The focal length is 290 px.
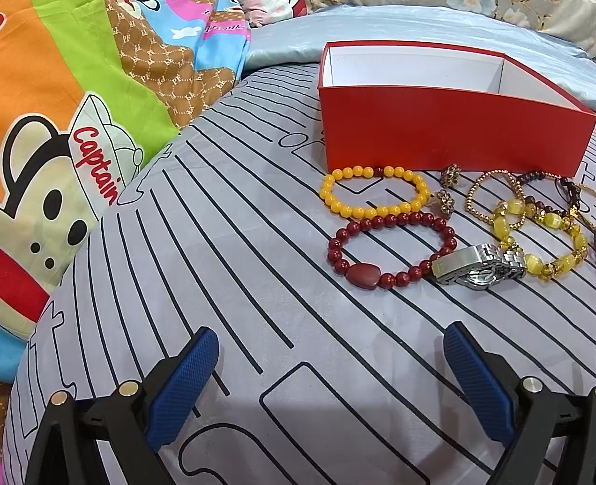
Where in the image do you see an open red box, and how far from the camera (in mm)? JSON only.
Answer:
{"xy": [450, 133], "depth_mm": 164}

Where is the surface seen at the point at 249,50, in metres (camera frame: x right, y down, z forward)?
(-0.097, -0.347, 0.439)

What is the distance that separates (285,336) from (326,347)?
0.02 metres

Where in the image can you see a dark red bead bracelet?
(387, 251)

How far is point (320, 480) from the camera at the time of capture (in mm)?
84

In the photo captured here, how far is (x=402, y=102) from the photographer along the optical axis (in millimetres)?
154

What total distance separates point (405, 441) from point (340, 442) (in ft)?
0.09

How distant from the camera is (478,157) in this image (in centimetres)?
17.3

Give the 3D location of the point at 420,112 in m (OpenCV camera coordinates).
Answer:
(0.075, -0.083, 0.157)

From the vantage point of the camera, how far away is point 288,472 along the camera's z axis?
0.09 m

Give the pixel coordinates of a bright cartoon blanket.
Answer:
(48,126)

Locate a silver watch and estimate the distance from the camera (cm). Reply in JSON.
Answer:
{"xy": [476, 265], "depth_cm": 12.0}

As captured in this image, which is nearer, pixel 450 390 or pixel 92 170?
pixel 450 390

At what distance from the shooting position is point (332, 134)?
0.18 metres

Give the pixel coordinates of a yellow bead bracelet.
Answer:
(374, 192)

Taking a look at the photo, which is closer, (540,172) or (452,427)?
(452,427)

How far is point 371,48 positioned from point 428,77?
0.08 metres

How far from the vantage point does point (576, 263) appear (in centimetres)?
11.8

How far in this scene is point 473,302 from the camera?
123mm

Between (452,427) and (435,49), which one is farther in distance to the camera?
(435,49)

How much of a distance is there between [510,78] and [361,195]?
0.28m

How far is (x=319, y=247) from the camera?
16.2cm
